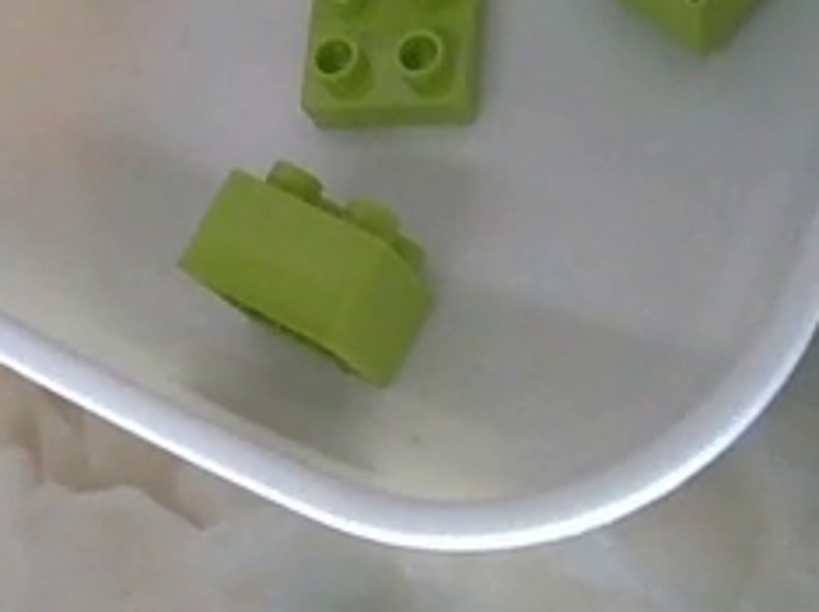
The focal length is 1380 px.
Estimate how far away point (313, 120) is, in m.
0.262
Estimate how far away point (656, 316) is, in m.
0.236
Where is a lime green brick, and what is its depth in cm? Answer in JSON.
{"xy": [323, 271], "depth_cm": 22.0}
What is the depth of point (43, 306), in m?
0.250
